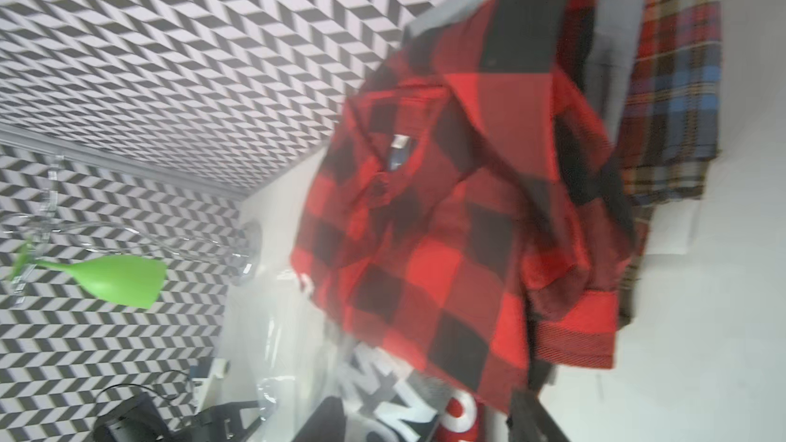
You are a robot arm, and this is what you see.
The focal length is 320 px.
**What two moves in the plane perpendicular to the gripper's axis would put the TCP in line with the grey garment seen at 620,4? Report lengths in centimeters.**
right 11.6 cm / up 10.9 cm

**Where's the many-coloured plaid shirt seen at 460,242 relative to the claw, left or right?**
right

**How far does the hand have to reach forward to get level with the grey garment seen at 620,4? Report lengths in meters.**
about 0.141 m

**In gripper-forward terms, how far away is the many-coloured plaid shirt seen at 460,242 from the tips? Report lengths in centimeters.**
about 10.1 cm

